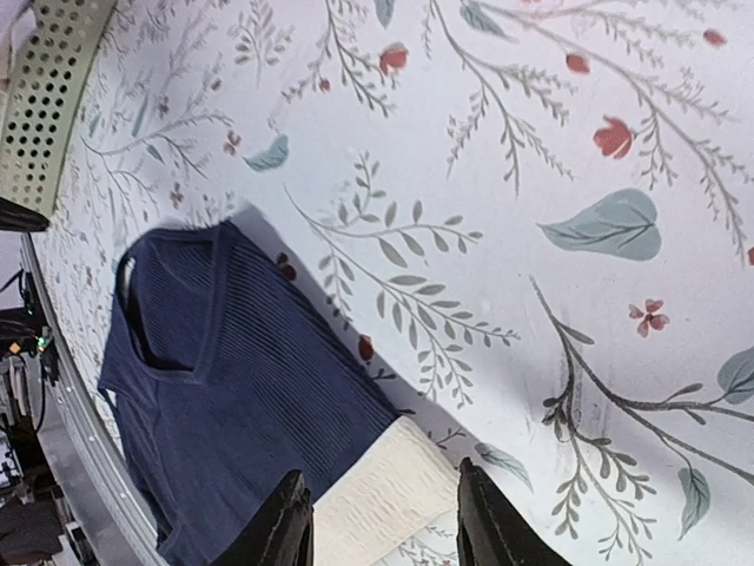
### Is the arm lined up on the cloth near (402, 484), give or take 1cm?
no

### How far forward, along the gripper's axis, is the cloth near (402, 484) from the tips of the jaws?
That'd be 22mm.

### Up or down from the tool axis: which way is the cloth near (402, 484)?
It's down in the gripper's frame.

